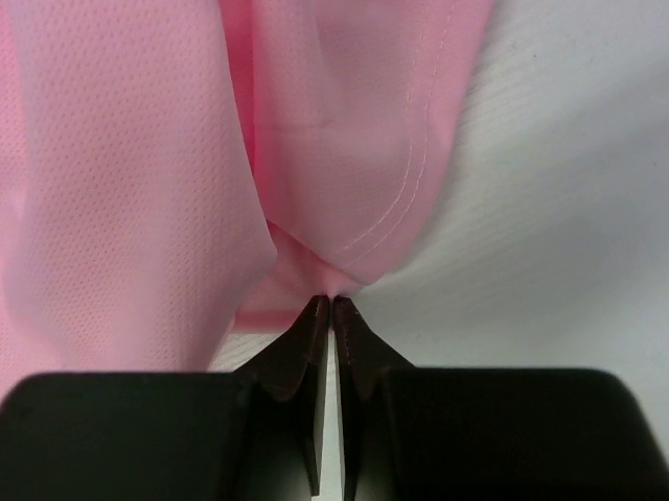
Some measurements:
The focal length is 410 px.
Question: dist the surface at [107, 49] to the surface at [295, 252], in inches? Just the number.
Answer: 3.1

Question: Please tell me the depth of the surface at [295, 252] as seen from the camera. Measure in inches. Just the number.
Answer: 5.6

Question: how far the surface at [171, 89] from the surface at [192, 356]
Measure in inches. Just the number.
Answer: 2.9

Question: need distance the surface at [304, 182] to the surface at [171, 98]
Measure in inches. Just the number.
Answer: 1.8

